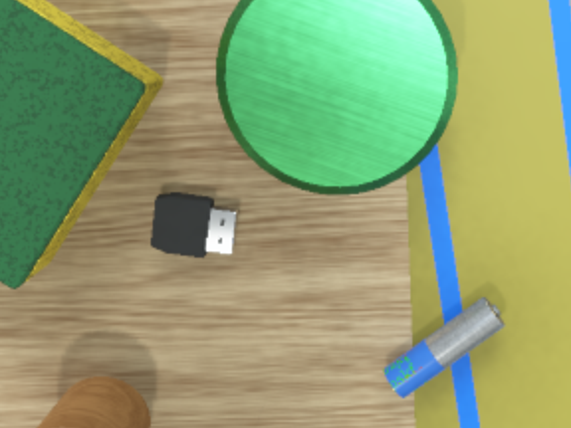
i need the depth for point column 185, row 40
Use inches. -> ~14.4 in
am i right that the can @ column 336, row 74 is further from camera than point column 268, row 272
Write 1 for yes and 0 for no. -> 0
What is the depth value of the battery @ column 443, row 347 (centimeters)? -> ~36.9 cm
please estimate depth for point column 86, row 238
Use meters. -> ~0.388 m
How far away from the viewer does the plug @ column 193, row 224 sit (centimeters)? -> ~37.3 cm
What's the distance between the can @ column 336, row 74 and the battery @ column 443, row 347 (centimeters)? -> ~11.7 cm
